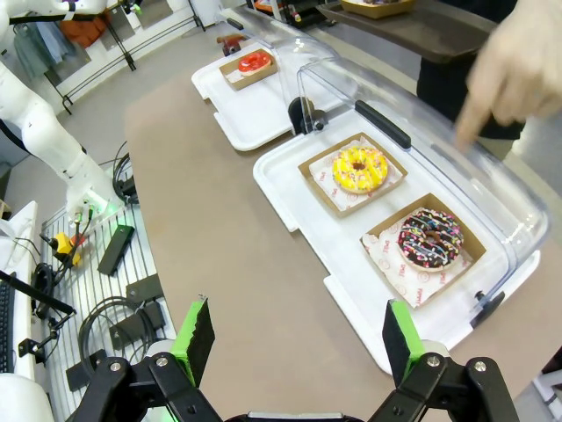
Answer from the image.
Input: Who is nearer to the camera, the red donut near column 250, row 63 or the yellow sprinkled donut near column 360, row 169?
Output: Closer: the yellow sprinkled donut
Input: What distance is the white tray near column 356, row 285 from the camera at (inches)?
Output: Its depth is about 17.5 in.
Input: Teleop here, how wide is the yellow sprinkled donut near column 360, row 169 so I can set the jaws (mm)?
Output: It measures about 92 mm.
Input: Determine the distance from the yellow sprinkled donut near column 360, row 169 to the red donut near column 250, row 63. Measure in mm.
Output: Around 483 mm.
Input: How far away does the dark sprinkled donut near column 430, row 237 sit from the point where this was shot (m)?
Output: Around 0.418 m.
